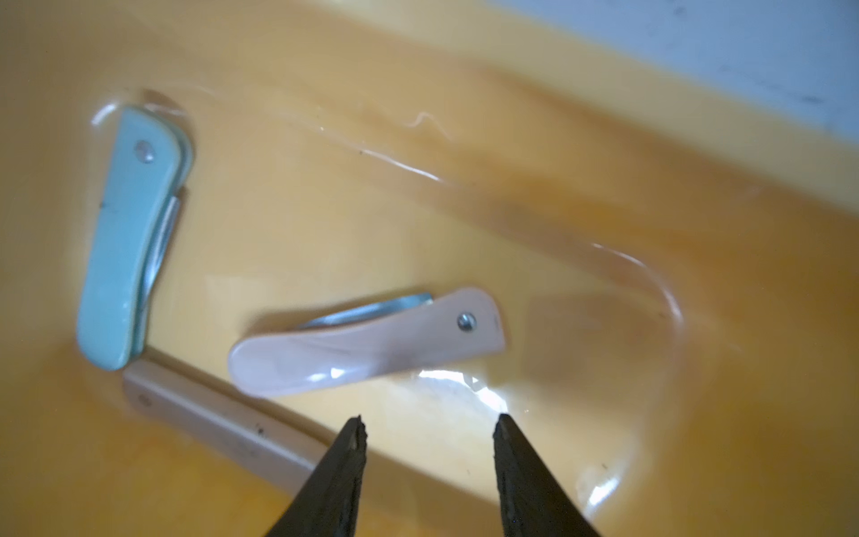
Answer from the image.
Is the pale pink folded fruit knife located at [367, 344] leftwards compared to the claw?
yes
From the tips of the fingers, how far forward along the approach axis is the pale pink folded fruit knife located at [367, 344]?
Estimated 2.3 cm.
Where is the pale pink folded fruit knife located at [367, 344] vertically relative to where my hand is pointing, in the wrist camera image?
A correction of 1.4 cm up.
